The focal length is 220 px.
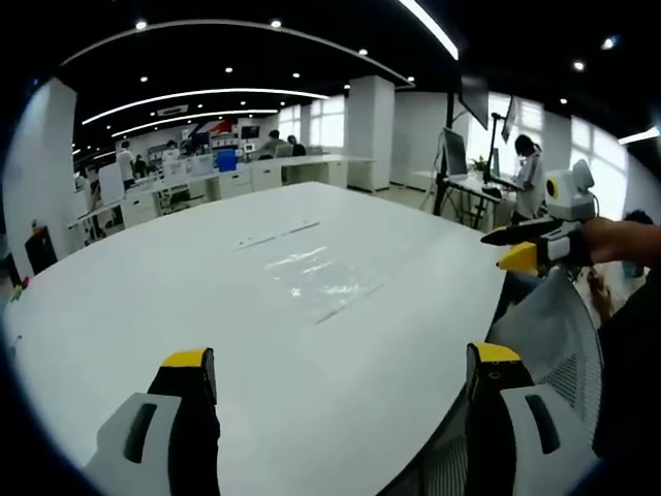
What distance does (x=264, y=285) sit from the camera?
1.381 feet

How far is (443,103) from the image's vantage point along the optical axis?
3.506 meters

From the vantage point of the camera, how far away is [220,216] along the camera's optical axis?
2.583 ft

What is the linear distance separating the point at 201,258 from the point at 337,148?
499.1 cm

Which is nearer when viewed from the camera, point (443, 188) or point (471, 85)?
point (471, 85)

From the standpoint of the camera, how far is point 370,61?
8.937ft

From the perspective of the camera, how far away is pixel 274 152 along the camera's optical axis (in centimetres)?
356.8

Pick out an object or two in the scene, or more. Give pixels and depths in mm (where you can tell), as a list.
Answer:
- clear resealable bag (315, 274)
- white table (155, 289): 367 mm

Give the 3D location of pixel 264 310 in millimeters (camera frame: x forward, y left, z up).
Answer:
(359, 125, -108)

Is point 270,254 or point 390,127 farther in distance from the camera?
point 390,127

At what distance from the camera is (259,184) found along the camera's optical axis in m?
2.352

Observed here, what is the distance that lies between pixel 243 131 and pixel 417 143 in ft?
12.589

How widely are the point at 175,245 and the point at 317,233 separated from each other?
1.540 ft

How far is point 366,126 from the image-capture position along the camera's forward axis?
12.989 feet

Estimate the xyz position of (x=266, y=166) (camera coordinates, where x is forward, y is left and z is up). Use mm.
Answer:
(2351, 814, 956)

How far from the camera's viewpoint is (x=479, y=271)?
0.480 m

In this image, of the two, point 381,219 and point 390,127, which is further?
point 390,127

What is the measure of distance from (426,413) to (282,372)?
195 mm
